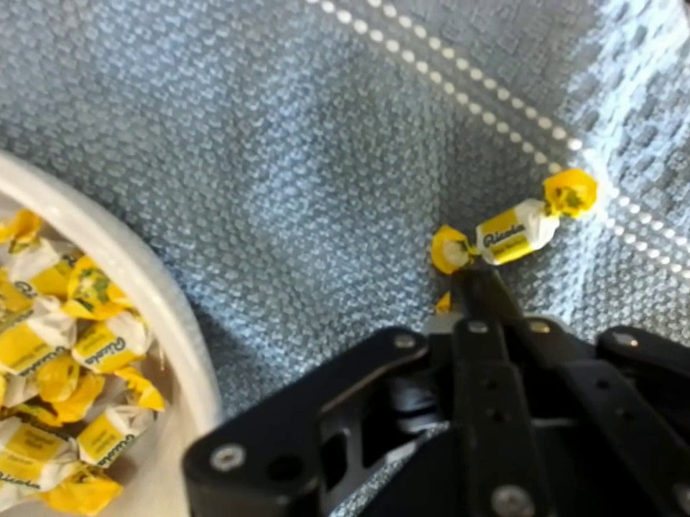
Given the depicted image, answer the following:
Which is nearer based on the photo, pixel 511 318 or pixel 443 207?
pixel 511 318

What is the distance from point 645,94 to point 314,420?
0.151 m

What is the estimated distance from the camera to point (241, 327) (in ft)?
0.562

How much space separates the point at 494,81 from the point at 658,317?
0.106 meters

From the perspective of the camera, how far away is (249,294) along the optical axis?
0.168m

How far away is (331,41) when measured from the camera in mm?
160

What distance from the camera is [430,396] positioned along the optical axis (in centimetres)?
12.3

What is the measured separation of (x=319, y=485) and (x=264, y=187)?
0.102 m

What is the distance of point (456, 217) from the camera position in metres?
0.172

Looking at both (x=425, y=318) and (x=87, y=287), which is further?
(x=425, y=318)

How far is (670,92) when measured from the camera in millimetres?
167

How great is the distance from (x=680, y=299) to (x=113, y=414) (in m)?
0.195

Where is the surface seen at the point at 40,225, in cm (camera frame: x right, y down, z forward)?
(-8.5, -0.9, 15.5)

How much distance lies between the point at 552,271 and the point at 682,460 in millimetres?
110

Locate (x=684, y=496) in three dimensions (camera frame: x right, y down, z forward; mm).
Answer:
(45, 32, 67)

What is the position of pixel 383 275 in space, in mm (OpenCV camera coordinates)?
(13, 6, 175)

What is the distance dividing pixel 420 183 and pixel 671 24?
0.301ft

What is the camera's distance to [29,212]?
6.05 inches

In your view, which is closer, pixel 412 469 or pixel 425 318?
pixel 412 469

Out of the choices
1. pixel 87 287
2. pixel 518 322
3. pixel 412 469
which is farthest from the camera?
pixel 87 287

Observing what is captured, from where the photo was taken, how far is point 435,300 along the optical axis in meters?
0.179

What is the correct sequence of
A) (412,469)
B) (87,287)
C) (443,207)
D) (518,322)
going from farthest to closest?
(443,207)
(87,287)
(518,322)
(412,469)

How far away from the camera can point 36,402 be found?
0.170m
